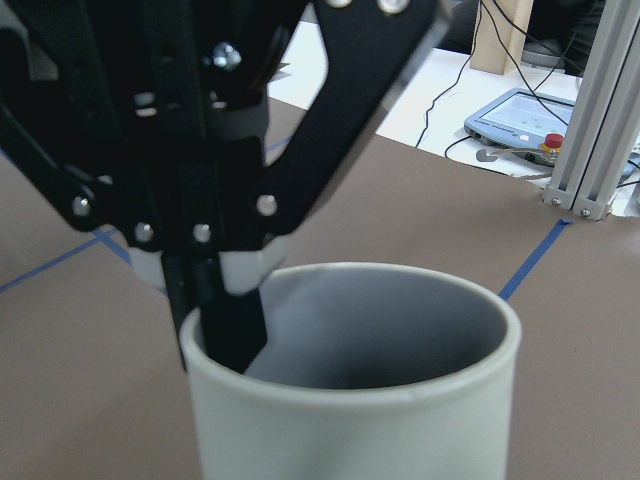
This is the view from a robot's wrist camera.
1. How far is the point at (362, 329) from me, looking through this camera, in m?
It's about 0.167 meters away.
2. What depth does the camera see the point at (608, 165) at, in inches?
I'd say 18.8 inches.
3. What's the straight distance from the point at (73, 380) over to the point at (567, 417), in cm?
It comes to 39.6 centimeters.
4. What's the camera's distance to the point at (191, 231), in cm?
The camera is 11.8 centimeters from the point at (191, 231).
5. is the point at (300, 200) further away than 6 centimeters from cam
yes
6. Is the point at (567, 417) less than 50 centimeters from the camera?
yes
